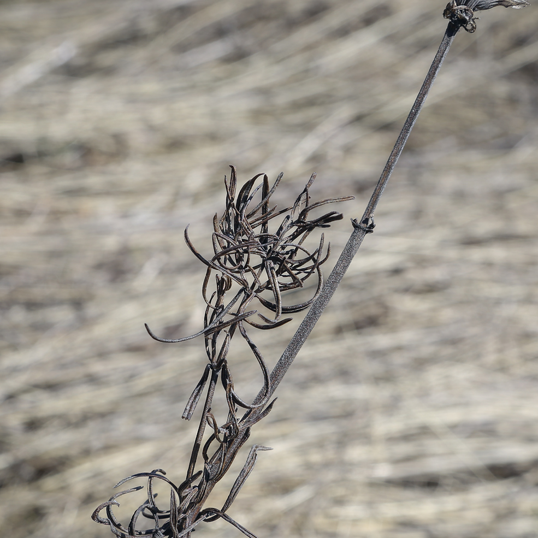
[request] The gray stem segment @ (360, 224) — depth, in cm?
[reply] The camera is 22.3 cm from the gray stem segment @ (360, 224).
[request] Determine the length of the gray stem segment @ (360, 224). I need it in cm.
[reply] It measures roughly 10.5 cm.
